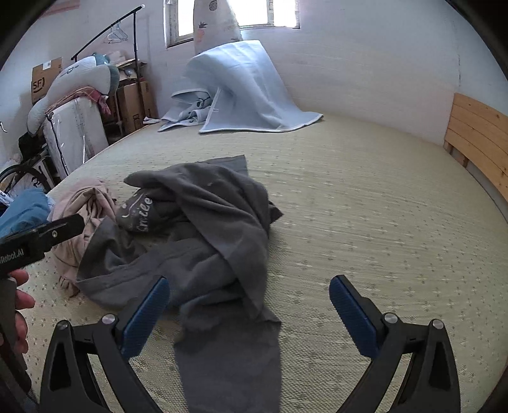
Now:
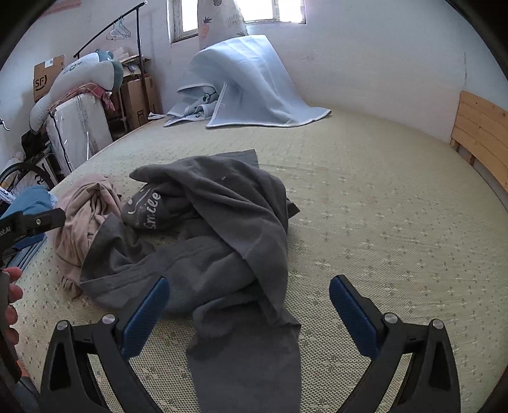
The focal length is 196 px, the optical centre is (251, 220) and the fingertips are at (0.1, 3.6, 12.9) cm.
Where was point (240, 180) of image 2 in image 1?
[225, 186]
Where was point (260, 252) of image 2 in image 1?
[241, 253]
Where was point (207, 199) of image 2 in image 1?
[193, 203]
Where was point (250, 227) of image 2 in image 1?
[232, 230]
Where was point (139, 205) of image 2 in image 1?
[132, 209]
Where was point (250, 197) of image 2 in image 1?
[234, 202]
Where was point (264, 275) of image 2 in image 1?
[244, 275]
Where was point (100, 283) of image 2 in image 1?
[96, 282]
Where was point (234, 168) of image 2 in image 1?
[220, 175]
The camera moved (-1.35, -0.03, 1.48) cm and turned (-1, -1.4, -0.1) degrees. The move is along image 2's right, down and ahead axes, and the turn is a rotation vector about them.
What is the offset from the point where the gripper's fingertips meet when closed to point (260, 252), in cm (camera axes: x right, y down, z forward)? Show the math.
Same point in image 1: (241, 253)
Lens distortion: small
Without the rotation = (241, 253) rotated by (1, 1.4, 0.1) degrees = (246, 249)
Parallax in x = 246 - 260 = -14 px
Pixels from centre = 246 - 251 = -5 px
Depth = (focal length * move right - pixels from centre * move ahead) / parallax = (196 * (-1.35) - (-5) * 1.48) / (-14) = (-264.6 - (-7.4)) / (-14) = -257.2 / (-14) = 18.4 cm
Right of the camera = (x - centre x) * depth / focal length = (260 - 251) * 18.4 / 196 = 0.8 cm
Down from the camera = (y - centre y) * depth / focal length = (252 - 220) * 18.4 / 196 = 3.0 cm
From the fingertips = (right, down, depth) - fingertips = (0.8, 3.0, 18.4) - (0.1, 3.6, 12.9) = (0.7, -0.6, 5.5) cm
Is that point where the fingertips would close? no
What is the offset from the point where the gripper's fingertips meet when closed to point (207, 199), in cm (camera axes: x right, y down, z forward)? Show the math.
Same point in image 1: (193, 203)
Lens distortion: small
Without the rotation = (193, 203) rotated by (1, 1.4, 0.1) degrees = (198, 200)
Parallax in x = 198 - 207 = -9 px, too small to triangulate
Estimated depth: about 21.7 cm
Right of the camera: about -5.0 cm
Down from the camera: about -2.5 cm
From the fingertips = (right, down, depth) - fingertips = (-5.0, -2.5, 21.7) - (0.1, 3.6, 12.9) = (-5.1, -6.1, 8.8) cm
Is that point where the fingertips would close? no
